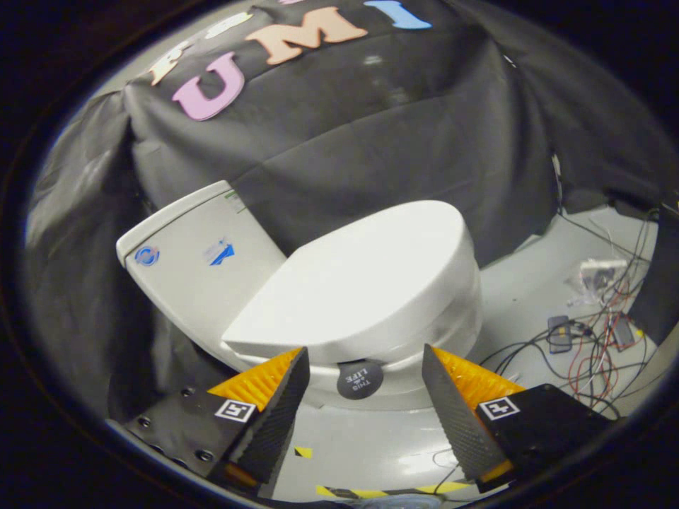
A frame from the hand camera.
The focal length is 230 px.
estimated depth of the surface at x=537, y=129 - 47.5 centimeters.
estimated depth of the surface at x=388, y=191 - 67.9 centimeters.
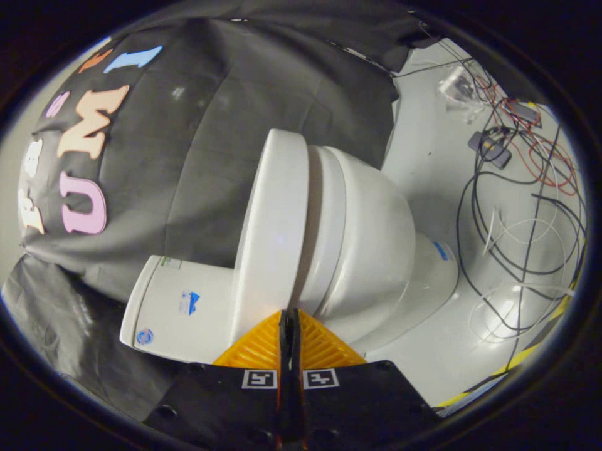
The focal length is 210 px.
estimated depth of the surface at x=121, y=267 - 61.4 centimeters.
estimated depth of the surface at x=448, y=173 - 41.3 centimeters.
